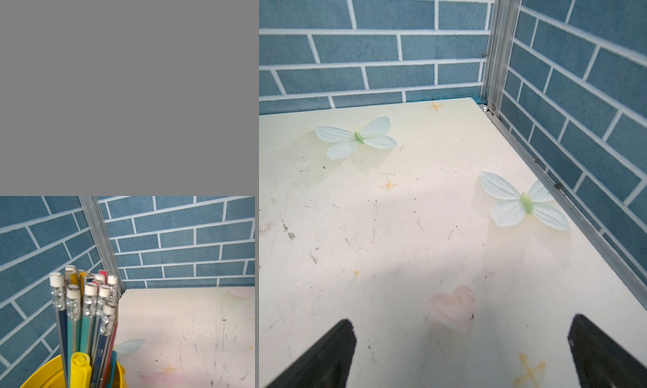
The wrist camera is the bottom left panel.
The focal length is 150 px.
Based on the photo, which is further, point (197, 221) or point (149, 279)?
point (149, 279)

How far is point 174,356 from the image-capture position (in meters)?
0.246

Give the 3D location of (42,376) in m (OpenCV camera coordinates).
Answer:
(-0.079, 0.075, 0.152)

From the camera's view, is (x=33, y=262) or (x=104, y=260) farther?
(x=104, y=260)

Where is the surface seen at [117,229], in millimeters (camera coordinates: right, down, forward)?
(-22, -158, 472)

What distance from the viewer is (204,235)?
1.243 feet

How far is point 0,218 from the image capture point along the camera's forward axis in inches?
11.71

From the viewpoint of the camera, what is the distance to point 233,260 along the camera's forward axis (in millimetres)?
371

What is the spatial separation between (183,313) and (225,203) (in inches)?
9.39

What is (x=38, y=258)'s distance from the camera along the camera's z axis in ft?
1.128

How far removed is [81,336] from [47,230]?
0.319 m

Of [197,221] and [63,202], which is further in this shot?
[63,202]

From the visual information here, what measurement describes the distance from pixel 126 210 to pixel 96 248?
0.132 metres

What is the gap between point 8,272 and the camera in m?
0.295

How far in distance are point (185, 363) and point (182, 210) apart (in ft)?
1.062

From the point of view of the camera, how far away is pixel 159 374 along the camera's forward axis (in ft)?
0.744

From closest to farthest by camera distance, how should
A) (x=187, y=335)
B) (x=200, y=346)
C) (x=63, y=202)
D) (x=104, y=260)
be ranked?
(x=200, y=346), (x=187, y=335), (x=63, y=202), (x=104, y=260)

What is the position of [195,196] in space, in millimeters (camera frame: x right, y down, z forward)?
(153, -194, 353)

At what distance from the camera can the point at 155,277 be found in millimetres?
495

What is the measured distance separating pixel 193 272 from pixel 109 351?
38.9cm

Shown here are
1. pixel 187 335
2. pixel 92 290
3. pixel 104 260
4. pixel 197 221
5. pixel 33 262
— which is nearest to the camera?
pixel 92 290

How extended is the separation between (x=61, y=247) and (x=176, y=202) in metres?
0.280

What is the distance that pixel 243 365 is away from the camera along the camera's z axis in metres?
0.197
